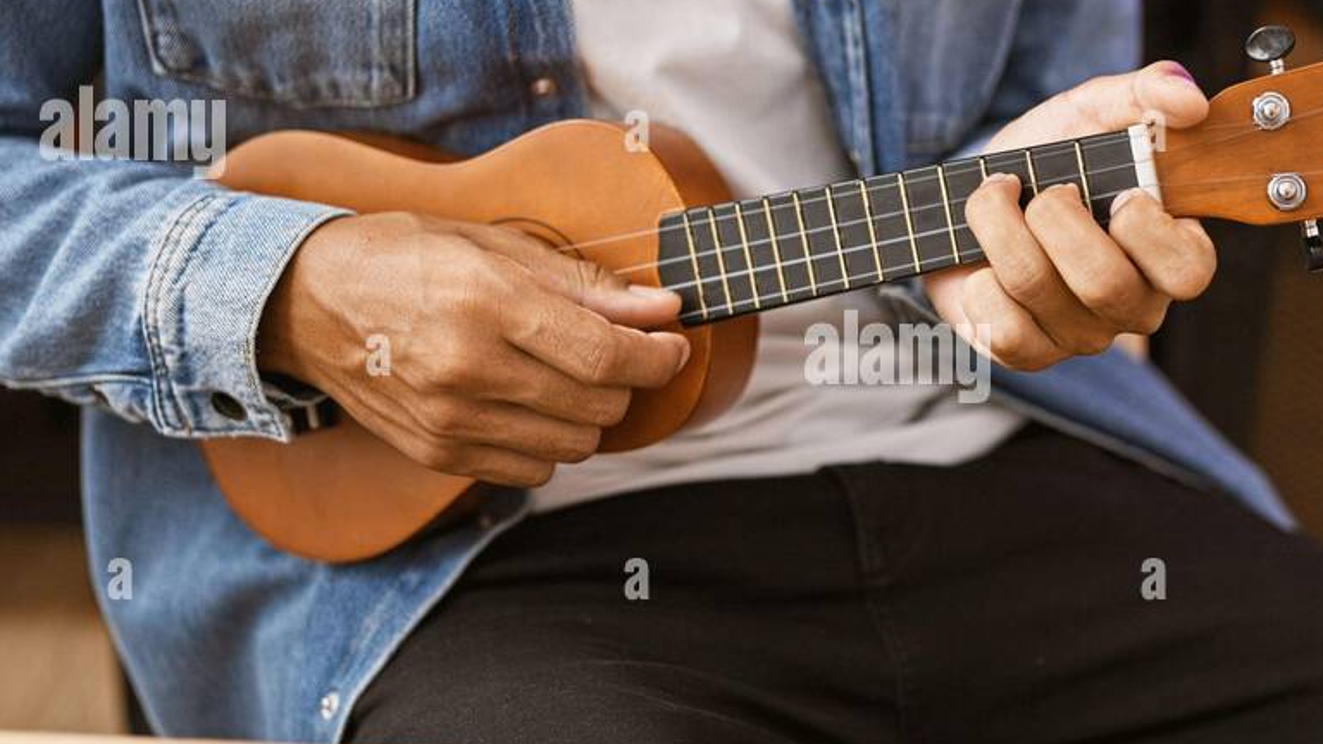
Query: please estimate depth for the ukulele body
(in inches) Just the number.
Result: 42.5
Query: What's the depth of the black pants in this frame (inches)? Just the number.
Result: 43.4
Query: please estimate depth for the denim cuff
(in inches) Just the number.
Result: 40.5
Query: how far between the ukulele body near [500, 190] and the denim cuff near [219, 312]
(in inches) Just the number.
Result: 4.8
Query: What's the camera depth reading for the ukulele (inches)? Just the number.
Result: 40.6
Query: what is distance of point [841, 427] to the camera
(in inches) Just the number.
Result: 45.7
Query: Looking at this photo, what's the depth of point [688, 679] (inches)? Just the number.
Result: 41.2
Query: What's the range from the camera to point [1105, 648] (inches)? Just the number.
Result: 43.9
